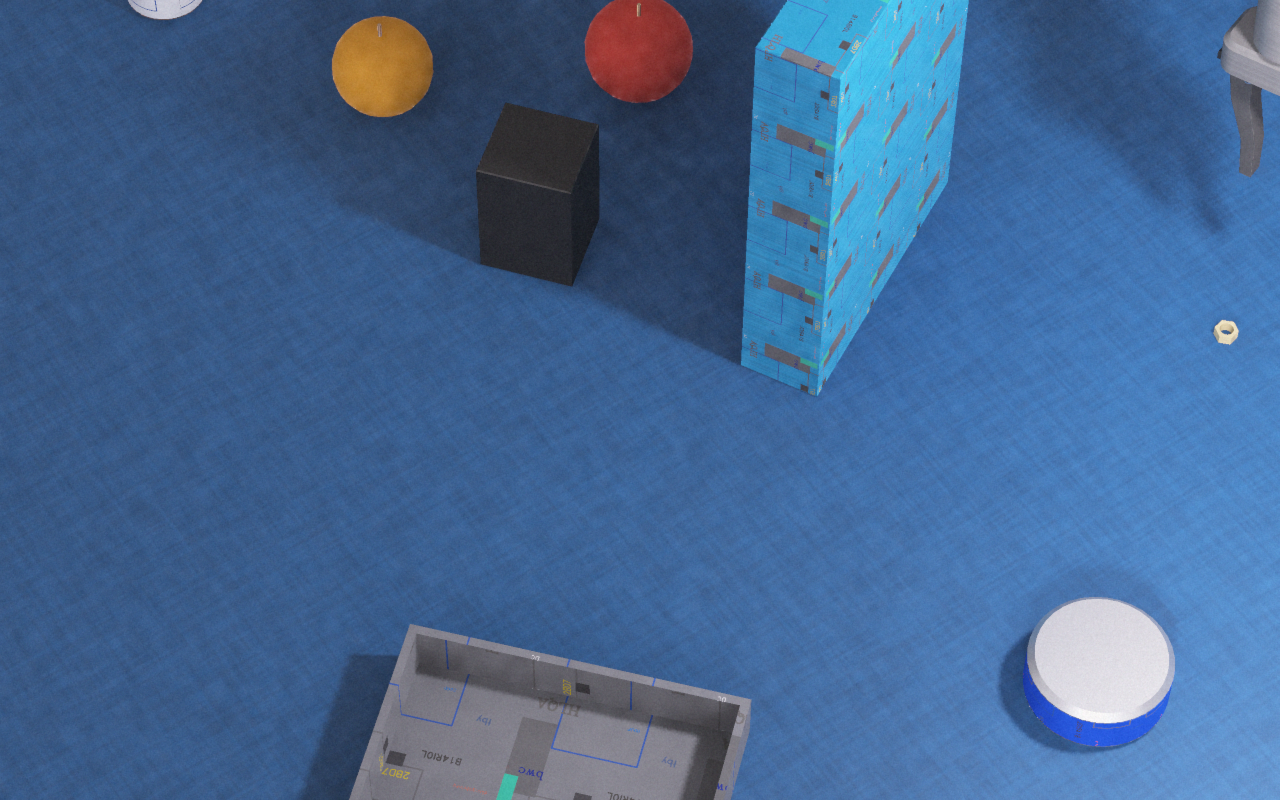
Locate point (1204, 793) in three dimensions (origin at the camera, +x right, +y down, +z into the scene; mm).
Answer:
(322, 224, 2048)

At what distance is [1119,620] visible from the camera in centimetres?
207.5

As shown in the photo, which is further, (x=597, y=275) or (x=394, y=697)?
(x=597, y=275)

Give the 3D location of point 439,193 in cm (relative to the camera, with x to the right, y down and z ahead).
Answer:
(-12.8, -13.2, 230.4)

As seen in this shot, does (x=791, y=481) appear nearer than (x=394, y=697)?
No

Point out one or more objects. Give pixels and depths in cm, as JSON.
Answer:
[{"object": "box", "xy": [538, 194], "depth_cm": 219.4}]

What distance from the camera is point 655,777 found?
6.724ft

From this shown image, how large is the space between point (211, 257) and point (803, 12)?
47.1cm

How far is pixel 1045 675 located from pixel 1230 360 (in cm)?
28.6

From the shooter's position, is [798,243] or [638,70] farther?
[638,70]

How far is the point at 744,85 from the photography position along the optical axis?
2358 millimetres

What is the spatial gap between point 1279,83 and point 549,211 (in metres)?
0.449

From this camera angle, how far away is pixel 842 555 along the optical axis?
2142 mm

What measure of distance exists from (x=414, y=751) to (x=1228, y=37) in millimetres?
624

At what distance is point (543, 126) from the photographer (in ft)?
7.266

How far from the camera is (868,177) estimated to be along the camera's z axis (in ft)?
6.934

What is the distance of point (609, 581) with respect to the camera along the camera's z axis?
2131 millimetres

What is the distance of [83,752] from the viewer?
6.762 feet
